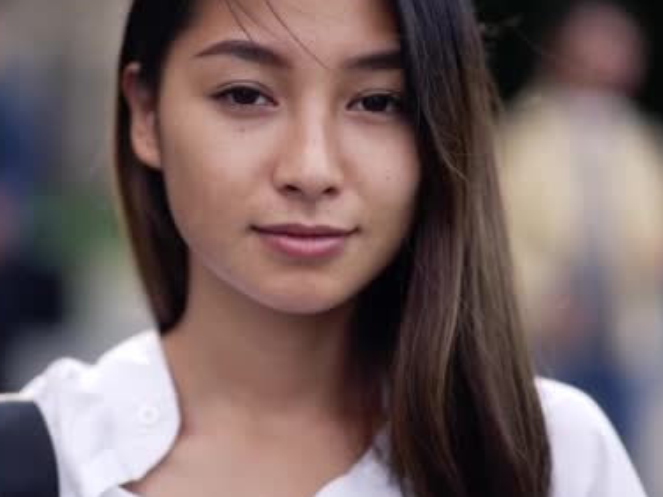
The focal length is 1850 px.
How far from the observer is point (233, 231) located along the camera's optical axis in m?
2.31

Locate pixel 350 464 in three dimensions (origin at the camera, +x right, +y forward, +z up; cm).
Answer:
(2, 246, -29)

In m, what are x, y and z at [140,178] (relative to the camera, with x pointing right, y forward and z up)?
(-0.27, 2.60, 0.10)

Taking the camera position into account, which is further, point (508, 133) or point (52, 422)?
point (508, 133)

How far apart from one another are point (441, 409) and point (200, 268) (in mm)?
399

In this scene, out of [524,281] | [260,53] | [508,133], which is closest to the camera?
[260,53]

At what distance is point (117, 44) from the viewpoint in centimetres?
262

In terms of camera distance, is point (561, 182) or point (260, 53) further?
point (561, 182)

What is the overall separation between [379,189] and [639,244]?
454 cm

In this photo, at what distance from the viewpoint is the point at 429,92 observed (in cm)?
232

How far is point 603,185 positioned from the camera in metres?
6.71

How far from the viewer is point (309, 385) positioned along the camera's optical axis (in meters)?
2.53

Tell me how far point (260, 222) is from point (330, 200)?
92mm

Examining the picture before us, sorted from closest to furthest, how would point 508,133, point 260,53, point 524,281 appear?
point 260,53 → point 524,281 → point 508,133

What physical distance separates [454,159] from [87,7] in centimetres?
3158

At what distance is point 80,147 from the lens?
107 feet

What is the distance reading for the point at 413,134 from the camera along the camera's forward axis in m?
2.36

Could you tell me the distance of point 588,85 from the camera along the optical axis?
689 cm

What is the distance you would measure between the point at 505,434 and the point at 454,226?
0.28 meters

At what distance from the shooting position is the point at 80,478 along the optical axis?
2.33m

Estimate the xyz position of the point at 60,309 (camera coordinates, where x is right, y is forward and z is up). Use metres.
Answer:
(-1.01, 6.86, -0.23)

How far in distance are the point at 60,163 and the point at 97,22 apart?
10.2ft

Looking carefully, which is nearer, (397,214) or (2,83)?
(397,214)
